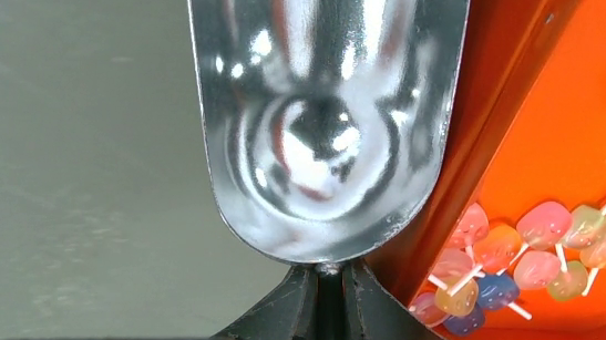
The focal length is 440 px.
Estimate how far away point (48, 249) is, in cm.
16.8
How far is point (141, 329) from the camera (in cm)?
20.5
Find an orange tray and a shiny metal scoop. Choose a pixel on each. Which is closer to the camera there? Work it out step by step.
Orange tray: pixel (524, 162), depth ~ 17.4 cm
Shiny metal scoop: pixel (329, 29), depth ~ 10.3 cm
Depths: 10.3 < 17.4
Closer to the camera: shiny metal scoop
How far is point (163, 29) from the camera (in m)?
0.13
